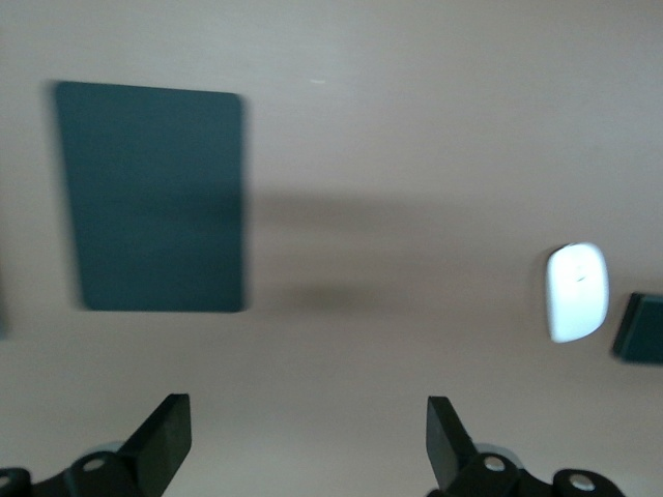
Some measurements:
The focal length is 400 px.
(1) Could you tell me the side and height adjustment to line the gripper up with the white mouse at pixel (576, 279)? Roughly is fine.
Solution: 27 cm to the right, 1 cm up.
(2) What is the depth value of the white mouse at pixel (576, 279)? Roughly is fine.
Solution: 42 cm.
